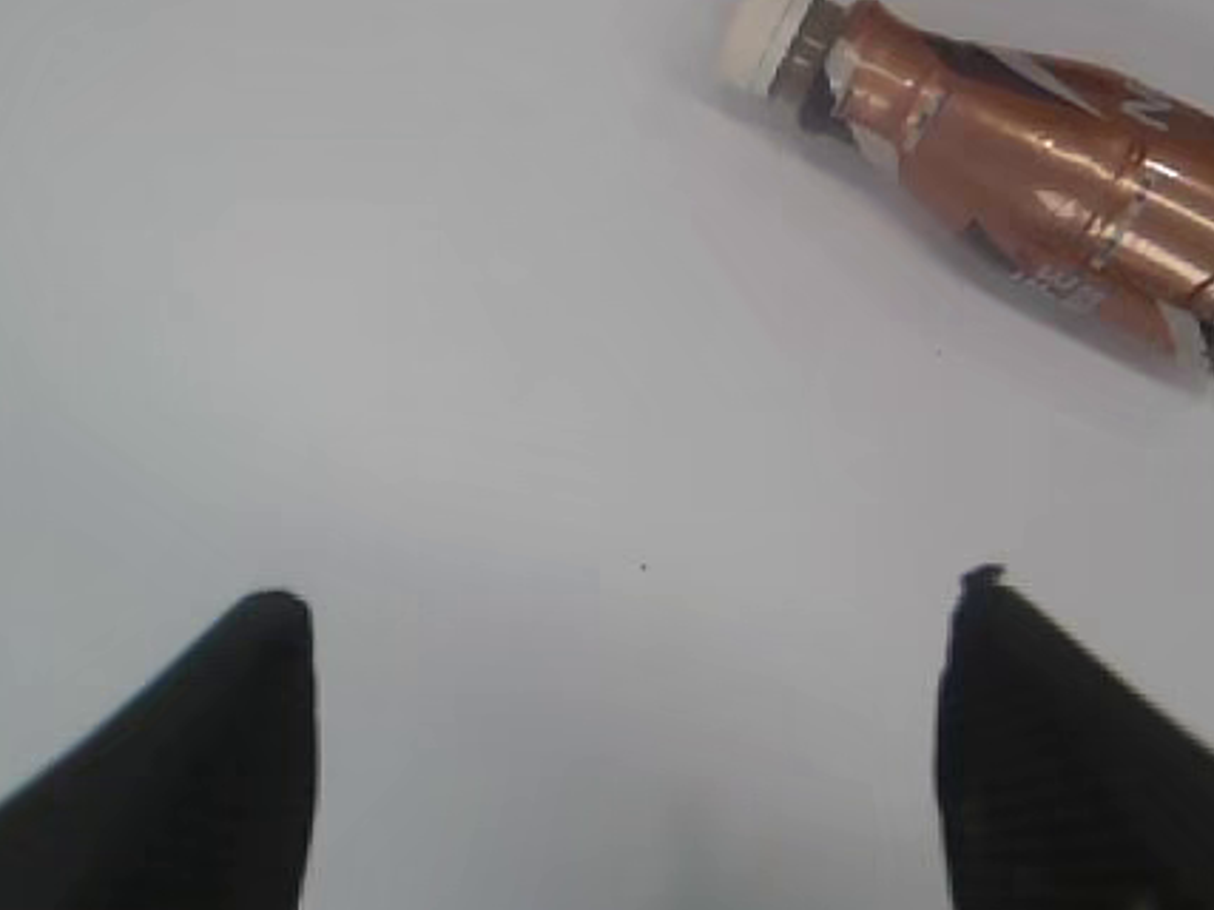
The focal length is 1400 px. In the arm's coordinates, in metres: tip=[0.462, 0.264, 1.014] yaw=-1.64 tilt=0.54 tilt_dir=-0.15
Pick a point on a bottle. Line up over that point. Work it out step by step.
Bottle: at (1115, 197)
Where the gripper would land: (562, 599)
Error right in the picture ≈ 0.130 m
Error up in the picture ≈ 0.097 m
Picture right, in the arm's axes = (cos(yaw), sin(yaw)) = (cos(-1.64), sin(-1.64)) = (-0.069, -0.998)
Picture up, in the arm's axes = (-sin(yaw), cos(yaw)) = (0.998, -0.069)
Move = error right × picture right + error up × picture up = 0.130 × (-0.069, -0.998) + 0.097 × (0.998, -0.069) = (0.088, -0.136) m
Target = tip + move = (0.462, 0.264) + (0.088, -0.136) = (0.550, 0.128) m
Length of the move = √(0.088² + (-0.136)²) = 0.162 m
Lined up before moving (within 0.02 m)? 0.162 ≥ 0.02, so no
